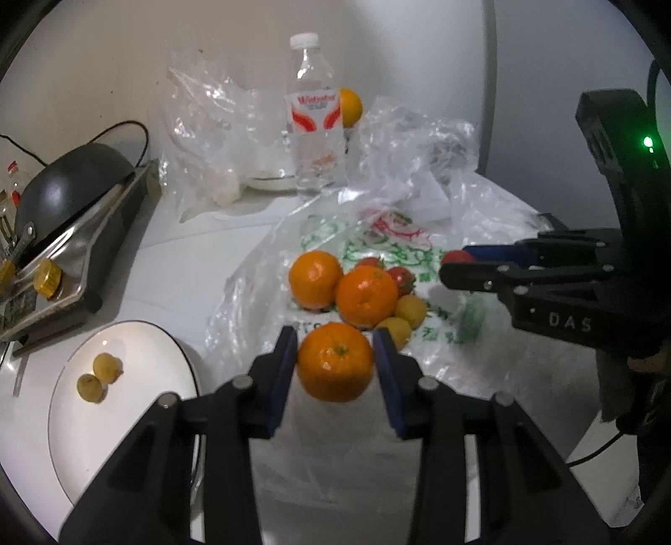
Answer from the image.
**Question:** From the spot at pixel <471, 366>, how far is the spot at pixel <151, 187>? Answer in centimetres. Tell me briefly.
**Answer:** Approximately 66.3 cm.

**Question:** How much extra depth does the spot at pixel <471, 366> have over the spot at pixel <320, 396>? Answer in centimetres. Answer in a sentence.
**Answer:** It's 4.8 cm deeper.

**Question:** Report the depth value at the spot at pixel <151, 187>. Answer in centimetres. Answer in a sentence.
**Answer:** It's 46.7 cm away.

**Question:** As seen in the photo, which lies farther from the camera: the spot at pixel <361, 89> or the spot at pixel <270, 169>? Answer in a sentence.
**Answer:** That would be the spot at pixel <361, 89>.

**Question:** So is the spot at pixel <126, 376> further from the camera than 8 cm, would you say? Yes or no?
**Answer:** yes

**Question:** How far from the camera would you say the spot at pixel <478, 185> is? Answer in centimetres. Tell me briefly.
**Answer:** Approximately 25.1 cm.

